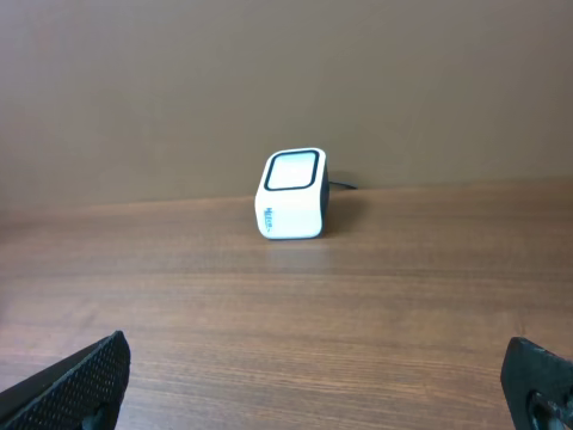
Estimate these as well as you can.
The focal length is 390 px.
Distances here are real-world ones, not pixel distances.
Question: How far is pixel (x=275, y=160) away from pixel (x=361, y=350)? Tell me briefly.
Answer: Between pixel (x=275, y=160) and pixel (x=361, y=350), the distance is 319 millimetres.

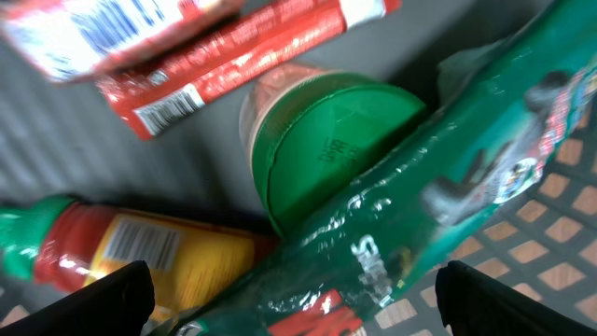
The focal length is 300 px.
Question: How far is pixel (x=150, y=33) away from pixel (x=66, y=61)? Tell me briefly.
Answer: Between pixel (x=150, y=33) and pixel (x=66, y=61), the distance is 27 millimetres.

